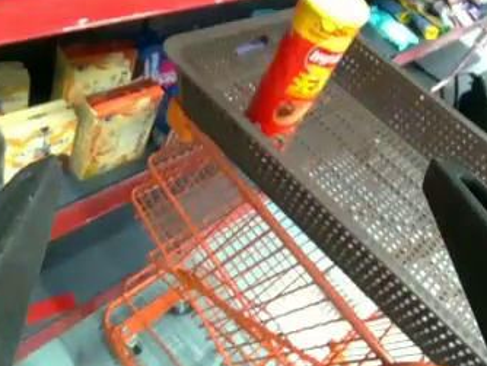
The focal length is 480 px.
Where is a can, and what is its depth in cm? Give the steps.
Location: (333, 9)
Endpoints: (280, 43), (329, 75)
Span in pixels = √((329 − 280)² + (75 − 43)²) = 59 px
Real span ≈ 5.9 cm
Depth = focal length × real span ÷ span in pixels = 480 × 5.9 ÷ 59 = 48.0 cm
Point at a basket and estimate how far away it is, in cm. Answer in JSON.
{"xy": [341, 180], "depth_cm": 62.2}
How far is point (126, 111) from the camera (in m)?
0.720
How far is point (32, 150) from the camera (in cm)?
68.5
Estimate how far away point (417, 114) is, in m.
0.690
